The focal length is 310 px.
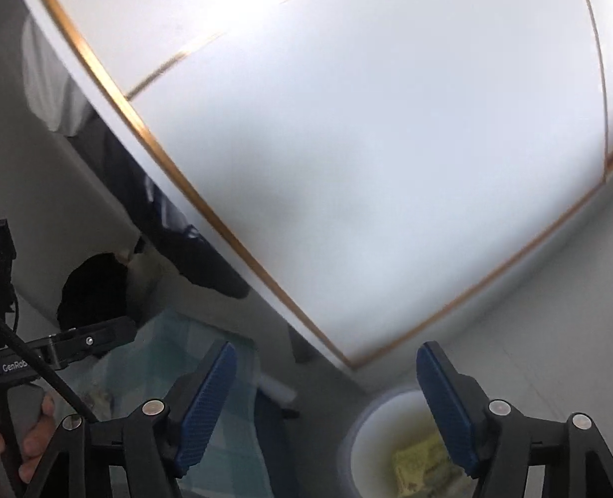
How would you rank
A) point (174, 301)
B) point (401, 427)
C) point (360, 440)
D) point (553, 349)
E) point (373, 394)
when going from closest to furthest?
point (360, 440), point (401, 427), point (553, 349), point (373, 394), point (174, 301)

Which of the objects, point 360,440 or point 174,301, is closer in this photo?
point 360,440

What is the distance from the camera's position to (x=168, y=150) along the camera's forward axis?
0.285 m

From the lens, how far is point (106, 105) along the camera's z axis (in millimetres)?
239

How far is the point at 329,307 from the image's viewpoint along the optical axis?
44.9 centimetres

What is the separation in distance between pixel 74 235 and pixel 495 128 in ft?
7.465

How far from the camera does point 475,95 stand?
323 mm

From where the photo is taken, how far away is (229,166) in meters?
0.311

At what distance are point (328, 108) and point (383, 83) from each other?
2.76 inches

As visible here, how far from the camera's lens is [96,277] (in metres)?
1.219

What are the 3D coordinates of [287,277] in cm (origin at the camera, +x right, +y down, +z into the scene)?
(-2.5, 3.8, 40.3)

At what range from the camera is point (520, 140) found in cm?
37.4

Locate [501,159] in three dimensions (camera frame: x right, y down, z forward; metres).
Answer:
(0.291, -0.140, 0.384)

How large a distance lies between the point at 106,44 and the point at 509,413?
387 mm

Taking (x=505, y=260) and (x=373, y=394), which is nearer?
(x=505, y=260)

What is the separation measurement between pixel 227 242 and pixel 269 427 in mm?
362

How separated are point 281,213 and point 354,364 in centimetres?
33.6

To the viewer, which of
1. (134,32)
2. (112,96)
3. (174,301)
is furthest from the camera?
(174,301)

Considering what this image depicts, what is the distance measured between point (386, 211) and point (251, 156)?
0.183 meters

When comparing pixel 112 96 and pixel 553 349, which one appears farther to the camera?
pixel 553 349

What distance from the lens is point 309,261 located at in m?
0.398

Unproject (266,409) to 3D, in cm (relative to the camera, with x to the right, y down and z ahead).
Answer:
(-7.9, 30.2, 52.4)

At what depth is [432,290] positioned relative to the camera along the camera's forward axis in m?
0.490
